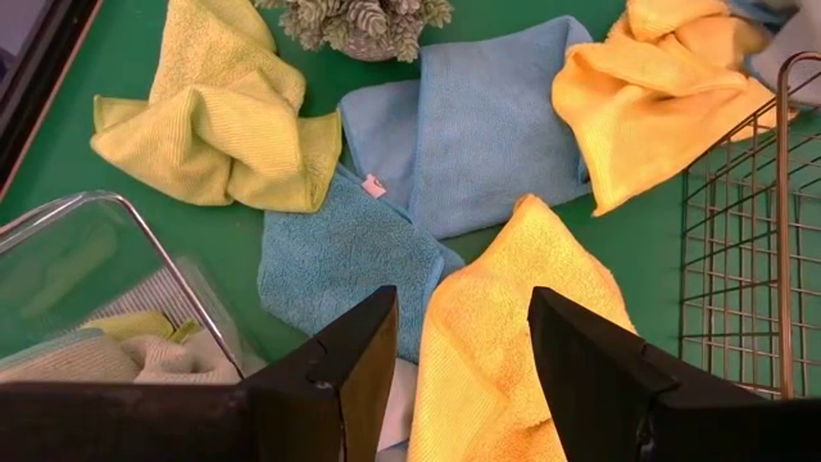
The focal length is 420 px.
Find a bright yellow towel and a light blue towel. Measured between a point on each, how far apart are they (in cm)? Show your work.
Bright yellow towel: at (654, 94), depth ≈ 32.1 cm
Light blue towel: at (459, 136), depth ≈ 32.4 cm
Offset in the image plane ≈ 15.5 cm
Depth offset = 32.4 - 32.1 = 0.3 cm
Straight-line distance = sqrt(offset in the image plane^2 + depth offset^2) = sqrt(15.5^2 + 0.3^2) = 15.5 cm
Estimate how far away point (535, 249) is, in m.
0.297
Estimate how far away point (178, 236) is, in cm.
32.4
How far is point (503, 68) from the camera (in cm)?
34.8
